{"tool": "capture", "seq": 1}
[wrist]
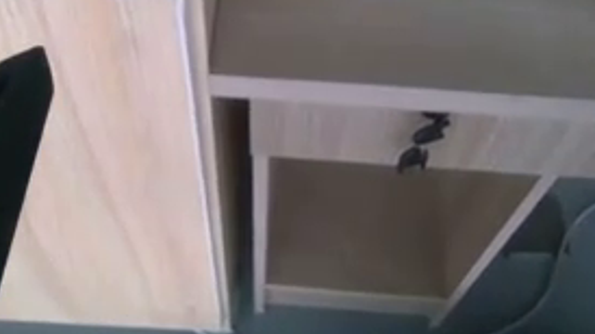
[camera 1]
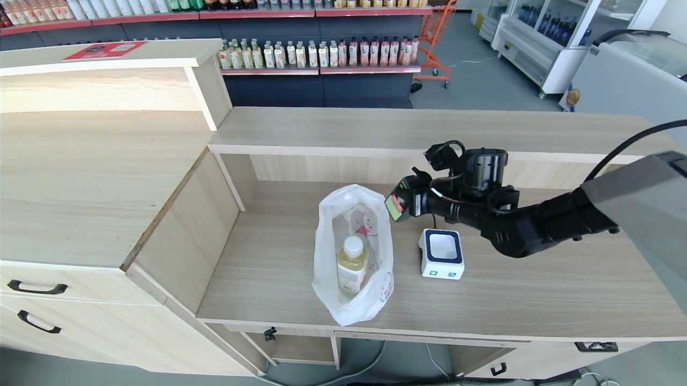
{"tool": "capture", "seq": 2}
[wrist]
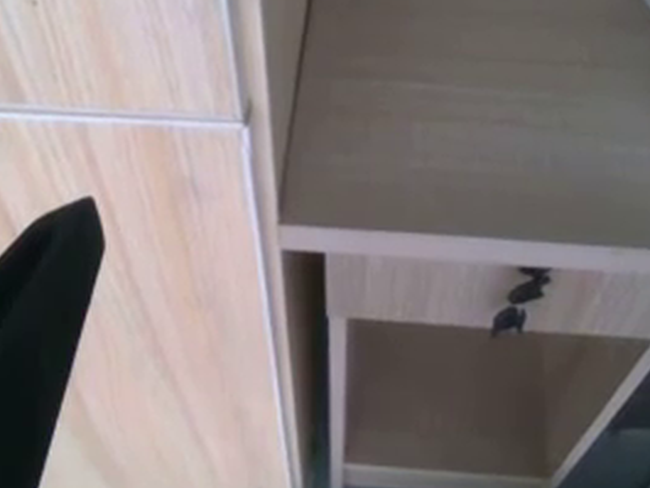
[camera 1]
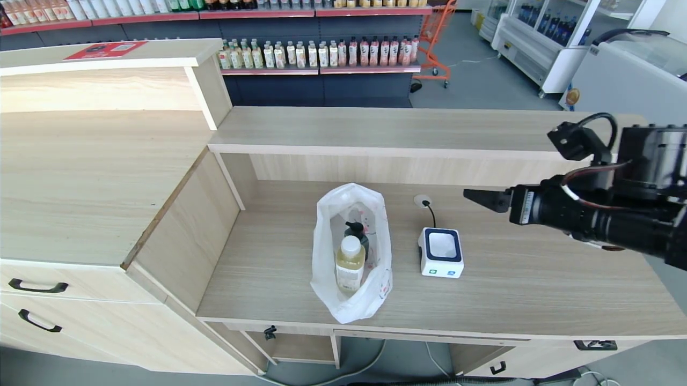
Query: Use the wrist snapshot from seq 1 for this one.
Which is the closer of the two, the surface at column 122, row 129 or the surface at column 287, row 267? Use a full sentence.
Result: From the camera's viewpoint, the closer of the surface at column 122, row 129 and the surface at column 287, row 267 is the surface at column 122, row 129.
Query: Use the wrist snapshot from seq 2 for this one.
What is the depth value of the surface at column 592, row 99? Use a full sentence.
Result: The surface at column 592, row 99 has a depth from the camera of 58.7 cm.
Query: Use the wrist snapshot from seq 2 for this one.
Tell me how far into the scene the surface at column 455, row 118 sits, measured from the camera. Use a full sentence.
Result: Measured from the camera, the surface at column 455, row 118 is 57.5 cm away.
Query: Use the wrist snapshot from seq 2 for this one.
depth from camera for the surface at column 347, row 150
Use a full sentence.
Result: The scene depth at the surface at column 347, row 150 is 55.7 cm.
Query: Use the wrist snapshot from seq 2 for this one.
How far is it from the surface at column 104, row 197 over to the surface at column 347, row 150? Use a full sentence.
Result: The 3D distance between the surface at column 104, row 197 and the surface at column 347, row 150 comes to 16.7 cm.
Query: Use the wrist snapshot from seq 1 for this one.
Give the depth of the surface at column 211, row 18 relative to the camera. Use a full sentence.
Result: The photo places the surface at column 211, row 18 at a depth of 51.6 cm.
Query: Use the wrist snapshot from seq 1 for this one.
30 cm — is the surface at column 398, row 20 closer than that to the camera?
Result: no
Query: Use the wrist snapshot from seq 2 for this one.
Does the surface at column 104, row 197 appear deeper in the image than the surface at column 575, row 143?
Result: no
